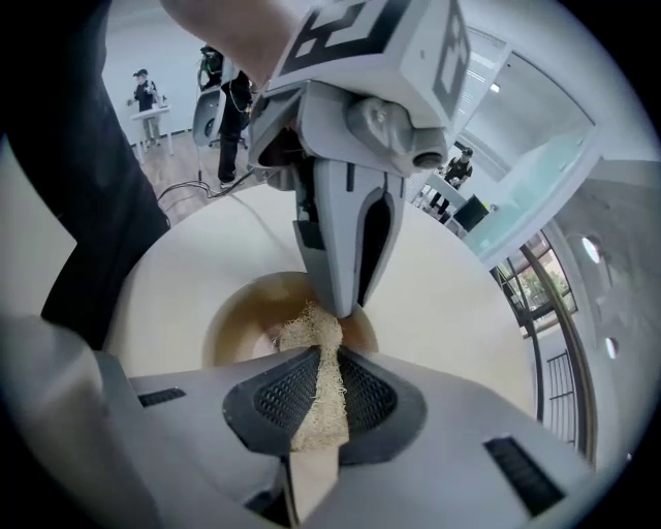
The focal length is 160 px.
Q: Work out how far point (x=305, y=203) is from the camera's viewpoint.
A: 10.0 cm
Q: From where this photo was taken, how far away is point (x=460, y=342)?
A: 19.7 cm
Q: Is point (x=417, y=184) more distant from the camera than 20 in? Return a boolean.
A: True
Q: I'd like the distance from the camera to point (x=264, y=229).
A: 21.2 cm
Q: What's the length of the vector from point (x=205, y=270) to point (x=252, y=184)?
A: 180.5 cm
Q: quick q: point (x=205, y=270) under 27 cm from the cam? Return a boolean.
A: True
